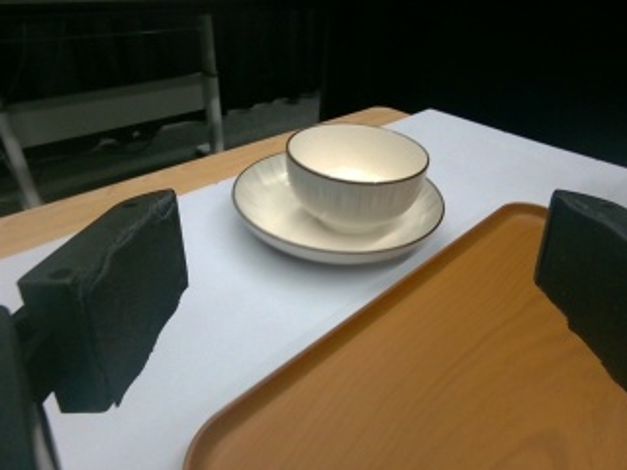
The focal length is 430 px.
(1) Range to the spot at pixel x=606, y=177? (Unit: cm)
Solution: Estimated at 49.1 cm.
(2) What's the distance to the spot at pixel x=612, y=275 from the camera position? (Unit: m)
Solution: Estimated at 0.078 m.
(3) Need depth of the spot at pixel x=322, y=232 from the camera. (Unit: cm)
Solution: Estimated at 36.8 cm.
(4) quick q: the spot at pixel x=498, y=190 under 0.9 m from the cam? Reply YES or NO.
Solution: YES
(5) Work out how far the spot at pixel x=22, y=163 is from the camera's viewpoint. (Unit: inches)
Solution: It's 58.4 in away.
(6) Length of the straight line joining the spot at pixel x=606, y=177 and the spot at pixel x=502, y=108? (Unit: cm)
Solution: Around 55.2 cm.
